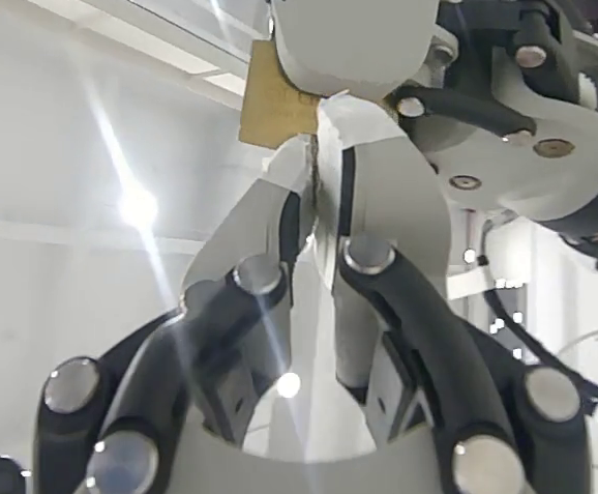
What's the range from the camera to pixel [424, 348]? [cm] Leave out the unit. 8.0
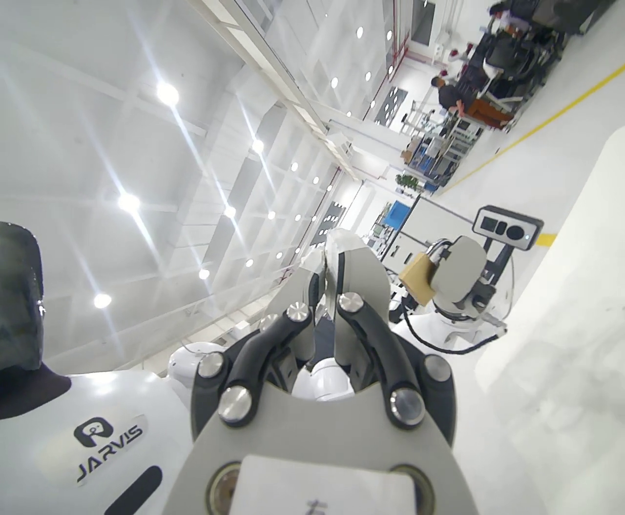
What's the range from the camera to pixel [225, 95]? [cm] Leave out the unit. 334.1
